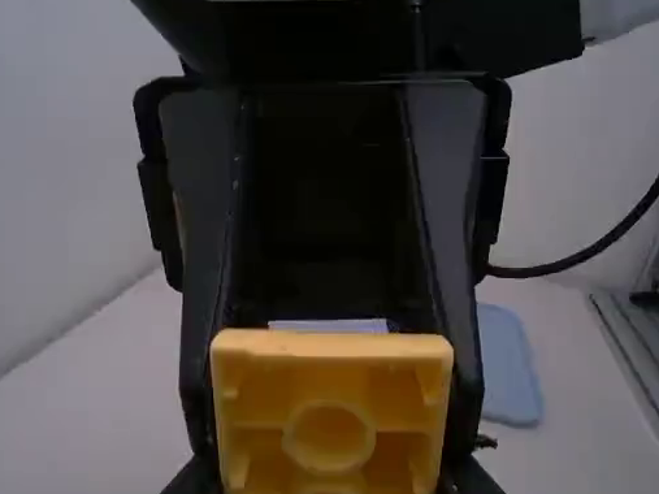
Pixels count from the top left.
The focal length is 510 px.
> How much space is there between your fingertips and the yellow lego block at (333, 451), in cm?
2.5 cm
